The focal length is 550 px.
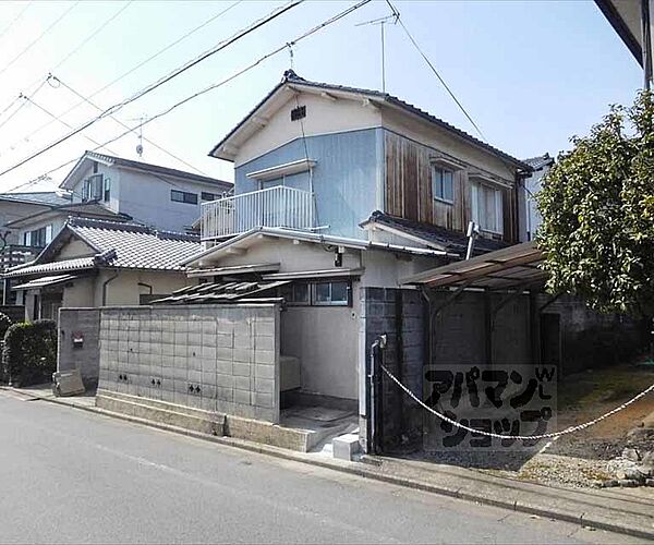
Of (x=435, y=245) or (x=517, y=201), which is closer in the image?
(x=435, y=245)

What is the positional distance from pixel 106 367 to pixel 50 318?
782 cm

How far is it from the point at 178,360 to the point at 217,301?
4.42 ft

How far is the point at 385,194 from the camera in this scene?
524 inches

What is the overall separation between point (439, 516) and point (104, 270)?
1375cm

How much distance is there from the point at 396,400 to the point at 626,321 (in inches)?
463

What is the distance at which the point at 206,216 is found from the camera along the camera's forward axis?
16219mm

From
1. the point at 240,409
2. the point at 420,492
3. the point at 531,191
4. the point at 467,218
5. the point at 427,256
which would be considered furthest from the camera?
the point at 531,191

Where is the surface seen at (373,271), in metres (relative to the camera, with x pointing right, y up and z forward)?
(0.87, 0.01, 10.42)

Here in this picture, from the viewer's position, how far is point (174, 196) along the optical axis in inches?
1192

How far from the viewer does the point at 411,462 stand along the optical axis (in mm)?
7398

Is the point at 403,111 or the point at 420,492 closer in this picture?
the point at 420,492

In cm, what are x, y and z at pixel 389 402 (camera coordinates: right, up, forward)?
(92, -190, 808)

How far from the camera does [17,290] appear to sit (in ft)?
68.8

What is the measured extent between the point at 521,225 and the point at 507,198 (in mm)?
1162

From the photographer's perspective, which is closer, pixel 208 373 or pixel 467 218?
pixel 208 373

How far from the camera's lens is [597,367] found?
15.3 metres

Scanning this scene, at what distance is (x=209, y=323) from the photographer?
389 inches

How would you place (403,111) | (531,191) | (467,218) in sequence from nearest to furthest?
(403,111) → (467,218) → (531,191)

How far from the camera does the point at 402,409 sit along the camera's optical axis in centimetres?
831

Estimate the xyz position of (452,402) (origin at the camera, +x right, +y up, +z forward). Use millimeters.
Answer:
(2267, -2346, 9961)

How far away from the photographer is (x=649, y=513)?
5406 millimetres

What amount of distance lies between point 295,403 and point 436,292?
349cm
